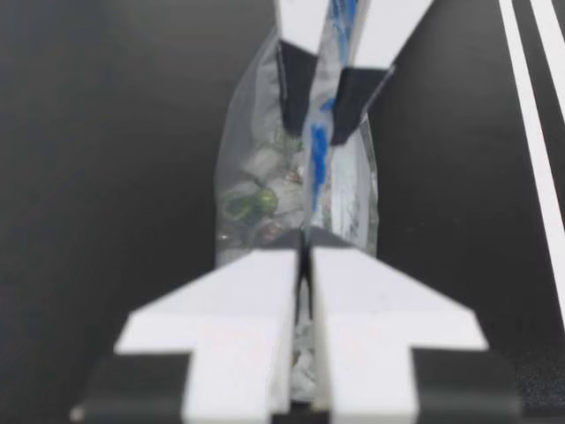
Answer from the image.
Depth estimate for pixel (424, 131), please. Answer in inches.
13.3
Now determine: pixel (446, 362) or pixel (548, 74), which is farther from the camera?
pixel (548, 74)
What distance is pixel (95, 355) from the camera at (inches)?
9.1
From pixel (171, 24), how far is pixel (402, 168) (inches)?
7.2
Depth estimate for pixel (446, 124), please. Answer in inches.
13.5
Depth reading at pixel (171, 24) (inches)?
14.7
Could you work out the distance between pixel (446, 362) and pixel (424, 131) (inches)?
11.5
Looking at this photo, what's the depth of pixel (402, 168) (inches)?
12.5
